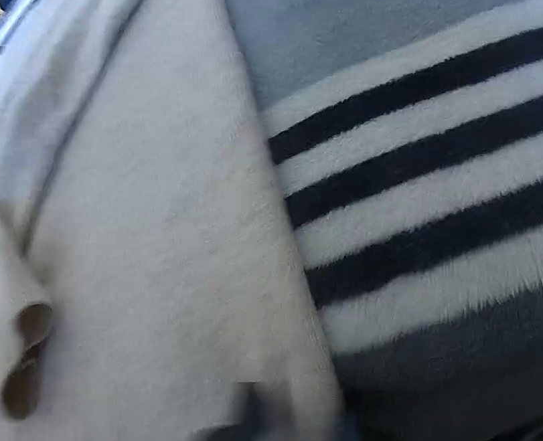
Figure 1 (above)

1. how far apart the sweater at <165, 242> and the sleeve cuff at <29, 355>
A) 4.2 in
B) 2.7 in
A
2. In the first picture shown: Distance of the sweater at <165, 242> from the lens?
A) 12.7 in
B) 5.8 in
B
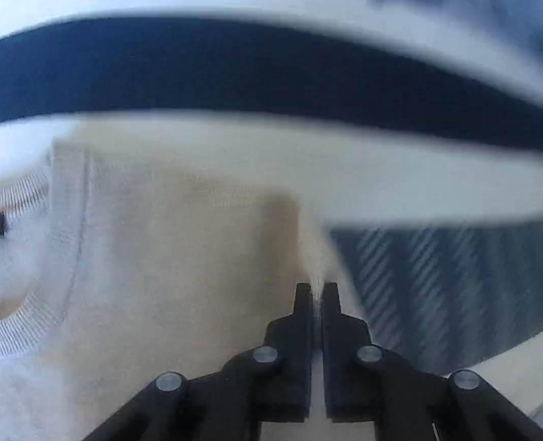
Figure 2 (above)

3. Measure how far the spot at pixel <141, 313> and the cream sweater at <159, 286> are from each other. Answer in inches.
0.6 in
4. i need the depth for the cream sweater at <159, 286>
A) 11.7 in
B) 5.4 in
B
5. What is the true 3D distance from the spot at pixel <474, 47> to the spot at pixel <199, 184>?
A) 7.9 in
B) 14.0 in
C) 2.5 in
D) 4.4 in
B
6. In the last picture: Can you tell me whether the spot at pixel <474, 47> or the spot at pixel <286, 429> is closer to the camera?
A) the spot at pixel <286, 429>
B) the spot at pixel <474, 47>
A
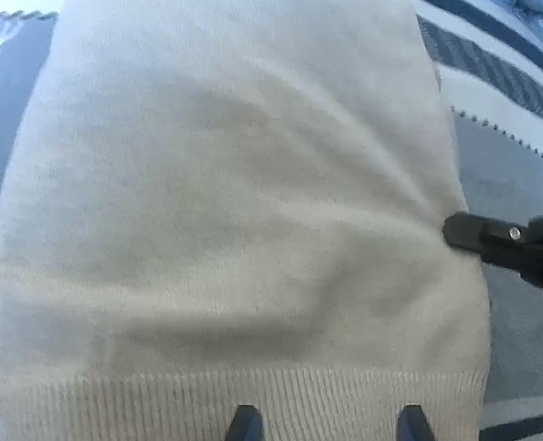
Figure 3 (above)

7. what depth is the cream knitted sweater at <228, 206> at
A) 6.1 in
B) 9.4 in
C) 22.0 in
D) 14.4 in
A
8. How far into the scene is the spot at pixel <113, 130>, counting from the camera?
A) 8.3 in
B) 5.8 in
B
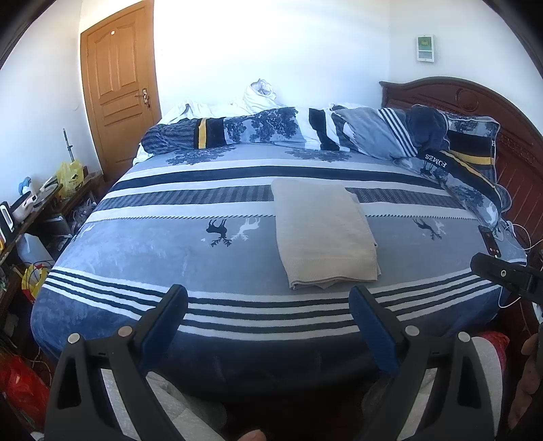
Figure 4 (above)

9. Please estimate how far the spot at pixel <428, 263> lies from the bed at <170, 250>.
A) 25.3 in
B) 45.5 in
A
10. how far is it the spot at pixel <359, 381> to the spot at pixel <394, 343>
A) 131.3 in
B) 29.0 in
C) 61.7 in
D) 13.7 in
D
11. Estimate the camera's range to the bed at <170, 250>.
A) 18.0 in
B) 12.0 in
A
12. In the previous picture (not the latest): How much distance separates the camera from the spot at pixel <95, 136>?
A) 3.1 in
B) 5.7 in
B
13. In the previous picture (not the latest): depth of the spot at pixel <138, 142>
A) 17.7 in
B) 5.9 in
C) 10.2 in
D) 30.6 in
B
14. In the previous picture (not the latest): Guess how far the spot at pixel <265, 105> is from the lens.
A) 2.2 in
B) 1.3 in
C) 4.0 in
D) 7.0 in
D
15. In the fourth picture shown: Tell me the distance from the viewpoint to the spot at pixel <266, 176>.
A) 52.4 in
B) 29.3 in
B
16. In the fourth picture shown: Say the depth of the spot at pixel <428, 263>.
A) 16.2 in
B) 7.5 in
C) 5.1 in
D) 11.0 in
A
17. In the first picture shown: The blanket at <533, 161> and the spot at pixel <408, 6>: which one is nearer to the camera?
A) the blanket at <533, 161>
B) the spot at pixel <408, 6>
A
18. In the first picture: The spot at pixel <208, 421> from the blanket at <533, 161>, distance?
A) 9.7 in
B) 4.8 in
B
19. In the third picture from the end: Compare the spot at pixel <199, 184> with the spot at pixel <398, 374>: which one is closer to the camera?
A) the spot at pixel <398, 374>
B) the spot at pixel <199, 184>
A
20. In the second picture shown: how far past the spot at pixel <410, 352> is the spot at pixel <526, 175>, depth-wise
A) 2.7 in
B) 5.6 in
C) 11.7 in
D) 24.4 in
A
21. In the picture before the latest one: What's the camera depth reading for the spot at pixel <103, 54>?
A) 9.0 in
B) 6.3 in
B
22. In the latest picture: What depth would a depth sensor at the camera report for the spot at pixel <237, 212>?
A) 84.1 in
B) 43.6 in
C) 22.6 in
C
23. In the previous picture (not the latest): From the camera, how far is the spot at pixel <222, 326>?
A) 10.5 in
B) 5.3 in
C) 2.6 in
B
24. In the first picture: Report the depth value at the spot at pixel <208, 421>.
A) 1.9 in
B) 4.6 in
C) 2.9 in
B
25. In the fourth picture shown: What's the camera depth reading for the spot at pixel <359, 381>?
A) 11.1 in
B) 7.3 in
A
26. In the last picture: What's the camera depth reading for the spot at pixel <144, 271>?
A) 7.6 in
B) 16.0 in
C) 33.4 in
B
